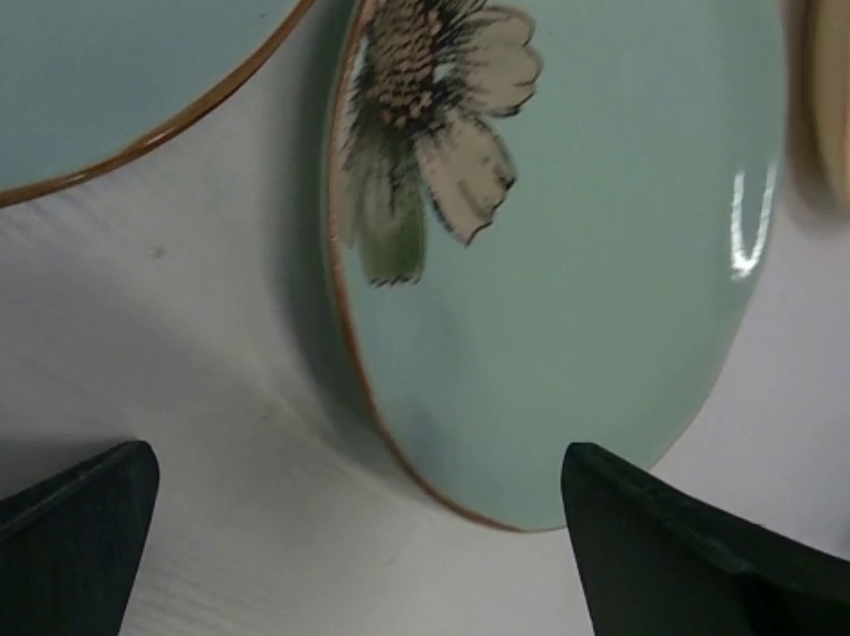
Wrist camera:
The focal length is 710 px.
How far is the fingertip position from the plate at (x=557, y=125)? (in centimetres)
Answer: 11.9 centimetres.
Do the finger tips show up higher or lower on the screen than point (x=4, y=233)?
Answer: Lower.
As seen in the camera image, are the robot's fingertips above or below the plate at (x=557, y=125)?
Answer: Below.
